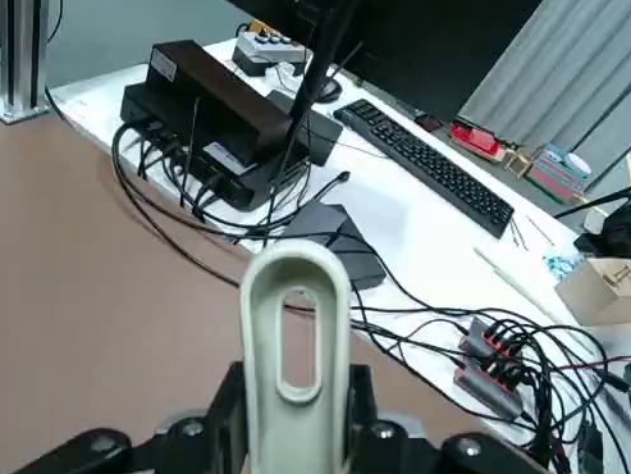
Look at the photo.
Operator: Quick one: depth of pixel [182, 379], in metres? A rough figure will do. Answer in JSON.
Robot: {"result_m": 0.54}
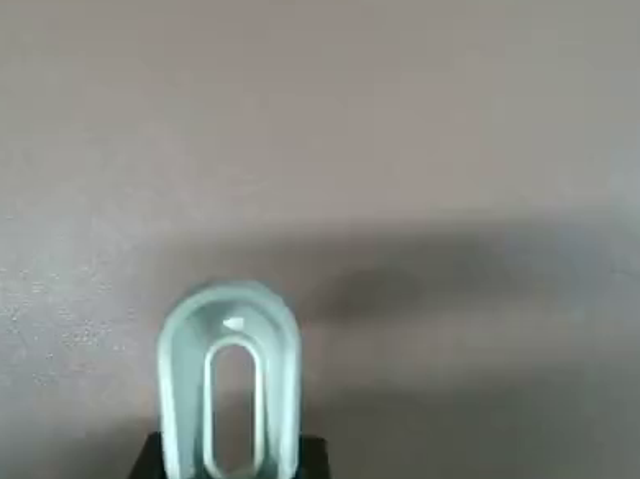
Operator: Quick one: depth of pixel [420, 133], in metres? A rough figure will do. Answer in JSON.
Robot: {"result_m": 0.24}
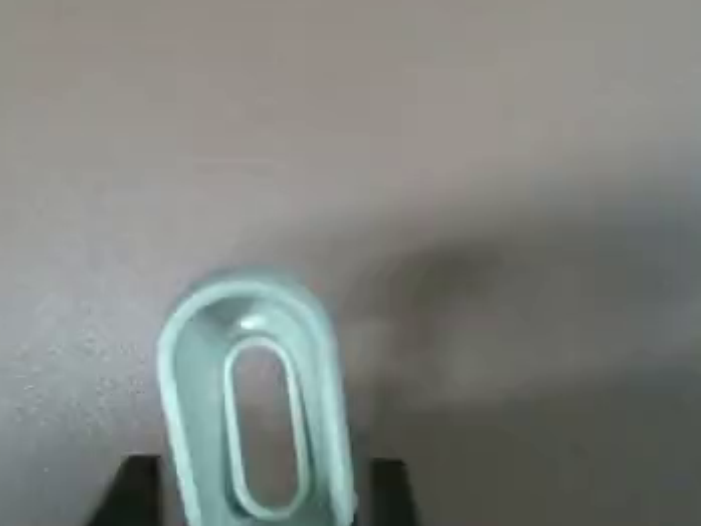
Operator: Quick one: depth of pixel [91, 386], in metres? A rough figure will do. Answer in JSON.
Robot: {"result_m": 0.23}
